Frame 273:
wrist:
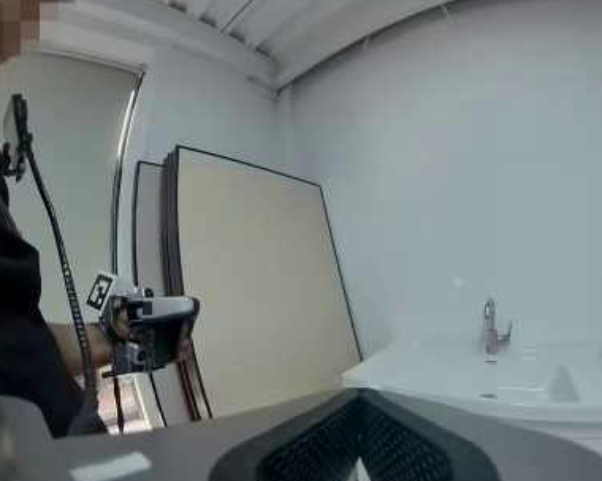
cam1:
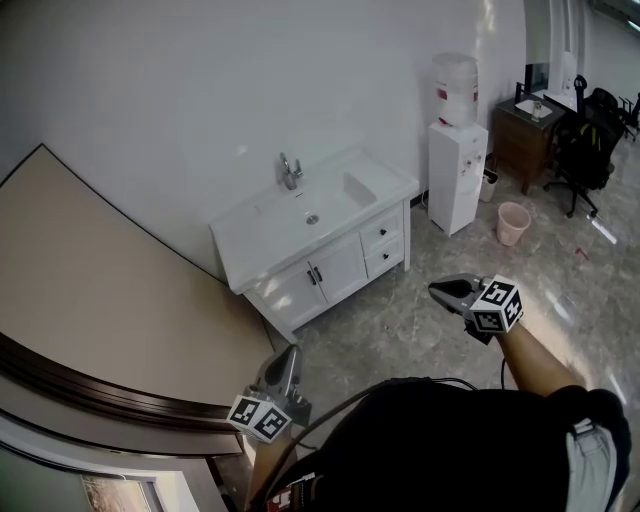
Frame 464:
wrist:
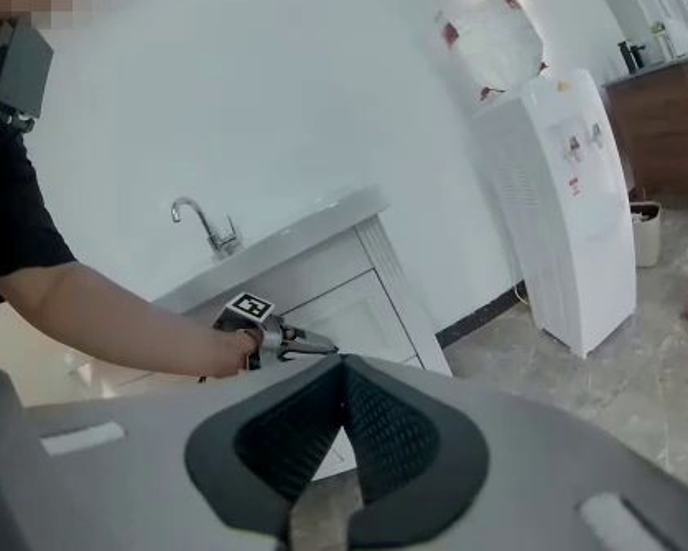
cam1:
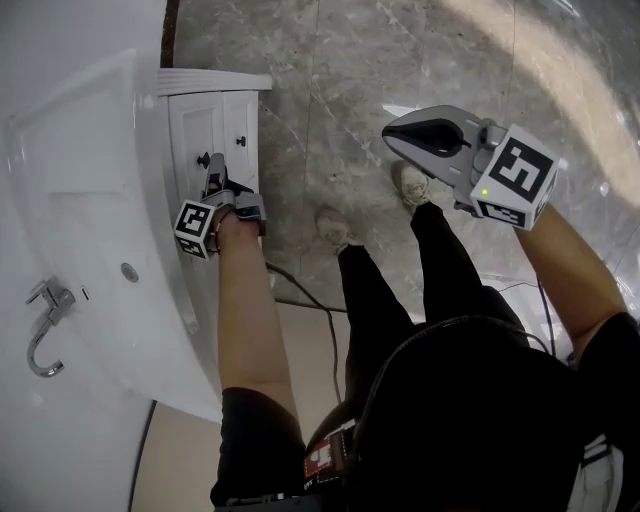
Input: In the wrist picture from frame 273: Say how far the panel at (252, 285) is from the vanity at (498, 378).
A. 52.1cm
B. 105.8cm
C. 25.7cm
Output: B
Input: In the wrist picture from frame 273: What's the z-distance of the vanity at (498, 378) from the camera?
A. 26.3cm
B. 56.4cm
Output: B
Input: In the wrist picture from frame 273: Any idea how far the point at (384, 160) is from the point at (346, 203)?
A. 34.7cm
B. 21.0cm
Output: A
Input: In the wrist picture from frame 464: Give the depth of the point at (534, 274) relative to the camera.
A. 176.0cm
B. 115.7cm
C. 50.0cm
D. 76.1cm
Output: D
